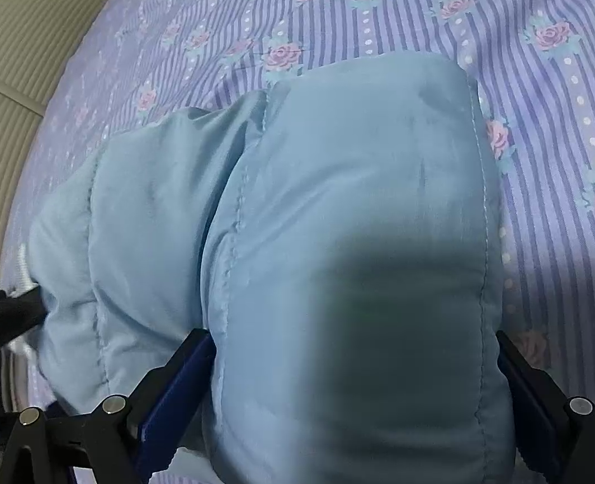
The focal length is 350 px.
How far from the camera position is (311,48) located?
5.90 inches

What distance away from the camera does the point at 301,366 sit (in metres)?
0.079

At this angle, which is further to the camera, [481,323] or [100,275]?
[100,275]

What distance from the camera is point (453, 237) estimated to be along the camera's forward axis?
81 mm

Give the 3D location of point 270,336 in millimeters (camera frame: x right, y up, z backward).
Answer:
(-7, -24, -87)

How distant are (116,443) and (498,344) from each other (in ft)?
0.317

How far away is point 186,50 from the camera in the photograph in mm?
225

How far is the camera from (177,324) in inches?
4.65

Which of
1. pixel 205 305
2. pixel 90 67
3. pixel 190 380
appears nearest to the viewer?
pixel 190 380

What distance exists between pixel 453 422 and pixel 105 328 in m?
0.130

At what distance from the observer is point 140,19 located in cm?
36.7

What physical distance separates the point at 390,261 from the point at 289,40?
14.0 centimetres

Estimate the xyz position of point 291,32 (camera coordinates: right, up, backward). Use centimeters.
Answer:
(-0.7, 11.4, -16.3)

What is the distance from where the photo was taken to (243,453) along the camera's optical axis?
83mm

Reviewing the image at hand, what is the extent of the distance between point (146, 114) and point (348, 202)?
0.694 feet

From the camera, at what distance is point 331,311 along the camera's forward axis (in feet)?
0.267

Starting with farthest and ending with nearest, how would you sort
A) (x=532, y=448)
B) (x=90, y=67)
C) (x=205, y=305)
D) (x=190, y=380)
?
(x=90, y=67)
(x=205, y=305)
(x=190, y=380)
(x=532, y=448)

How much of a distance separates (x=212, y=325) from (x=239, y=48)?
6.34 inches

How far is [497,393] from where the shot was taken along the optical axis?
2.86 inches

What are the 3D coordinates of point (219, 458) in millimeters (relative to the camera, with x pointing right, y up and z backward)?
(-27, -67, -91)

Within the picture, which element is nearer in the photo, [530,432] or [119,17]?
[530,432]

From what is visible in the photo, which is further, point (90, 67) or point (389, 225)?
point (90, 67)
